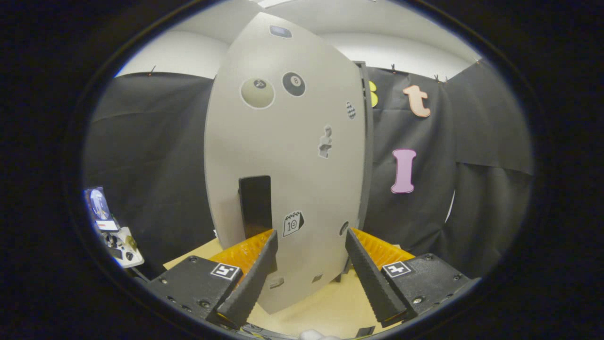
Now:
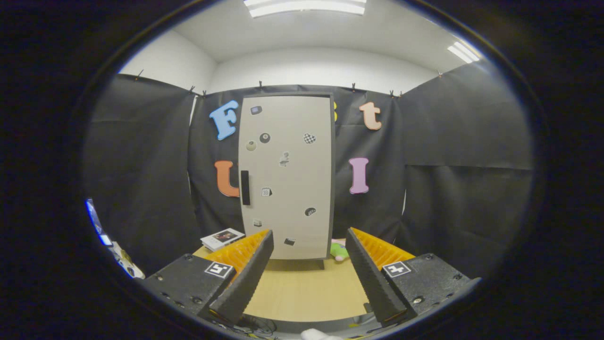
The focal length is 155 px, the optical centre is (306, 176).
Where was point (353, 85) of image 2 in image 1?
[392, 66]
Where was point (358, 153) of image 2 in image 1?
[404, 144]
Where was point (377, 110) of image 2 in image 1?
[424, 95]
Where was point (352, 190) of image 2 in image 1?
[394, 188]
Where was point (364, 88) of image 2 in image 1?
[406, 70]
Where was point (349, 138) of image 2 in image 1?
[393, 125]
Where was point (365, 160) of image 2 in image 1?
[412, 153]
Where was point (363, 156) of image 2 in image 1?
[409, 147]
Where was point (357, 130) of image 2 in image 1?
[403, 116]
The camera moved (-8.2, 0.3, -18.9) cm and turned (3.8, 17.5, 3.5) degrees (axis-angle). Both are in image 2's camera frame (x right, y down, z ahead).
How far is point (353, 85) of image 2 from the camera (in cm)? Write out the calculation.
In image 1: (392, 66)
Lens distortion: too large to triangulate
Depth by eye ≈ 118.3 cm
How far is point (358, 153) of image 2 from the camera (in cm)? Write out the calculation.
In image 1: (404, 144)
Lens distortion: too large to triangulate
Depth by eye ≈ 120.4 cm
